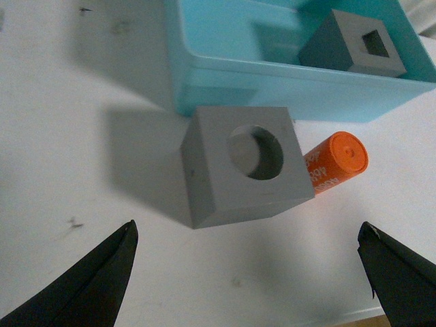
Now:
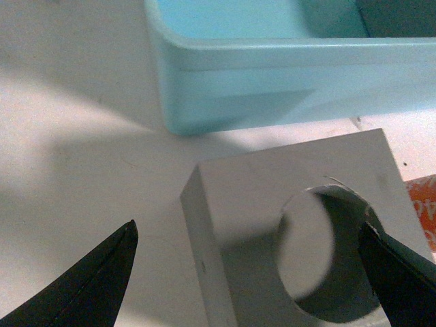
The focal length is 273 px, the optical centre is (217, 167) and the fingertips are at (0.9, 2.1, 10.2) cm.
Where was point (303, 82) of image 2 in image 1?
[252, 84]
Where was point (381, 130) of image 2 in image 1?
[286, 108]
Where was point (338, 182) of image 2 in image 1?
[261, 126]
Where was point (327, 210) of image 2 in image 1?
[257, 144]
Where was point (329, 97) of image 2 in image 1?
[267, 96]
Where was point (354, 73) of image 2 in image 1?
[281, 82]
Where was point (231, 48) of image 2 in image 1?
[218, 59]
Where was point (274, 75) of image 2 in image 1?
[238, 77]
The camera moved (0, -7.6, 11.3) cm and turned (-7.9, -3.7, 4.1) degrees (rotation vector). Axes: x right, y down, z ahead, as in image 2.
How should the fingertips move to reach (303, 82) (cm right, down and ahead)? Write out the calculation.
In image 1: (252, 84)
Lens distortion: small
Corrected for the turn = (252, 84) rotated by (7.9, 3.7, -4.1) degrees = (265, 37)
Shift in y = 37 - 82 = -45 px
Pixels from centre = 37 - 167 = -130 px
Depth = (focal length * move down - pixels from centre * move ahead) / shift = (273 * (-7.6) - (-130) * 11.3) / (-45) = (-2074.8 - (-1469)) / (-45) = -605.8 / (-45) = 13.5 cm
Right of the camera = (x - centre x) * depth / focal length = (303 - 217) * 13.5 / 273 = 4.3 cm
Down from the camera = (y - centre y) * depth / focal length = (82 - 167) * 13.5 / 273 = -4.2 cm
Offset = (right, down, depth) - fingertips = (4.3, -4.2, 13.5) - (0.9, 2.1, 10.2) = (3.4, -6.3, 3.3) cm
Between the fingers? no
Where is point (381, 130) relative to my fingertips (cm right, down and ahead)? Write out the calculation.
In image 1: (286, 108)
Lens distortion: small
Corrected for the turn = (286, 108) rotated by (7.9, 3.7, -4.1) degrees = (302, 60)
Shift in x = 302 - 381 = -79 px
Pixels from centre = 302 - 217 = 85 px
Depth = (focal length * move right - pixels from centre * move ahead) / shift = (273 * 0 - 85 * 11.3) / (-79) = (0 - 960.5) / (-79) = -960.5 / (-79) = 12.2 cm
Right of the camera = (x - centre x) * depth / focal length = (381 - 217) * 12.2 / 273 = 7.3 cm
Down from the camera = (y - centre y) * depth / focal length = (130 - 167) * 12.2 / 273 = -1.7 cm
Offset = (right, down, depth) - fingertips = (7.3, -1.7, 12.2) - (0.9, 2.1, 10.2) = (6.4, -3.8, 2.0) cm
Between the fingers? no
